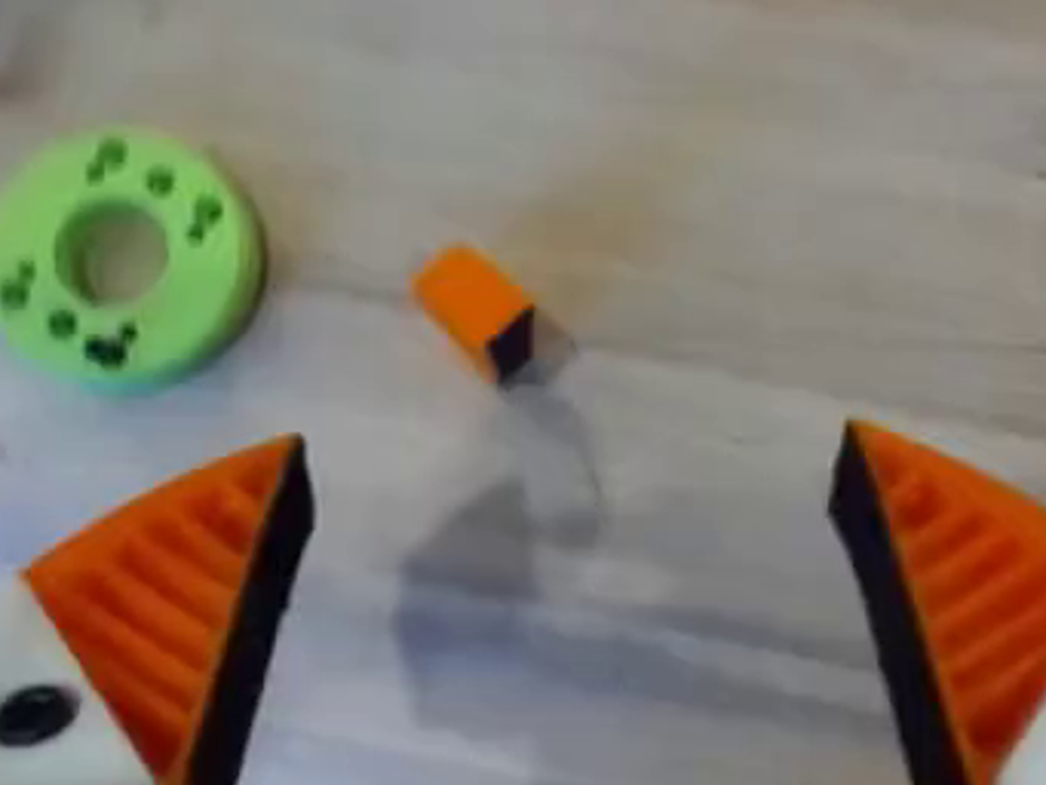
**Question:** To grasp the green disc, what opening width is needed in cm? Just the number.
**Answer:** 8.6

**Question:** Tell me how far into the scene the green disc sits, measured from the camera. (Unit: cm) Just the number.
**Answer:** 36.8

